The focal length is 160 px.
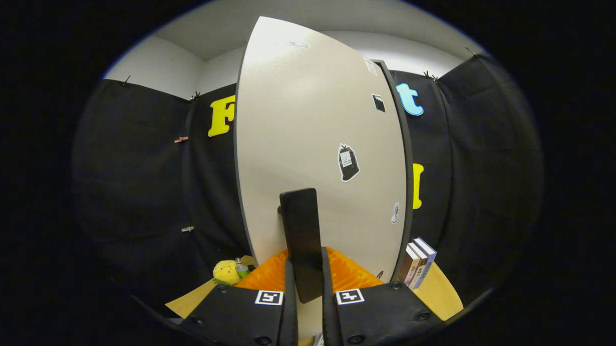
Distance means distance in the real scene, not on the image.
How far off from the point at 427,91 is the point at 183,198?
1.742 metres

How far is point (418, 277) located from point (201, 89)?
5.871 ft

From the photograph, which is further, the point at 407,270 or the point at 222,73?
the point at 222,73

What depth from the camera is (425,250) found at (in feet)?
1.271

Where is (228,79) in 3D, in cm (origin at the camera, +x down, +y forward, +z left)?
(-76.6, 87.3, 55.8)

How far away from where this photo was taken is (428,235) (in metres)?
0.758

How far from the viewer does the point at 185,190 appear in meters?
0.804

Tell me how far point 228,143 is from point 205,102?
0.447 metres

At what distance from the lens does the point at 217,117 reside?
33.41 inches

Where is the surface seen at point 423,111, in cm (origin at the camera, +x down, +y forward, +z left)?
(-43.4, 73.2, -68.7)

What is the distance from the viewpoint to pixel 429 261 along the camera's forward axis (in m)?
0.357

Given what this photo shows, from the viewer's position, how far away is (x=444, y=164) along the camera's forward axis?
0.727 metres

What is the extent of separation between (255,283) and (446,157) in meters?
1.098

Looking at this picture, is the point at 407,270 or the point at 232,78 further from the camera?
the point at 232,78

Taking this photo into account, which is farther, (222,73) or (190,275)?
(222,73)

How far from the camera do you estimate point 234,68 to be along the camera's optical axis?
86.8 centimetres

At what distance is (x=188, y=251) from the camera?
714 millimetres
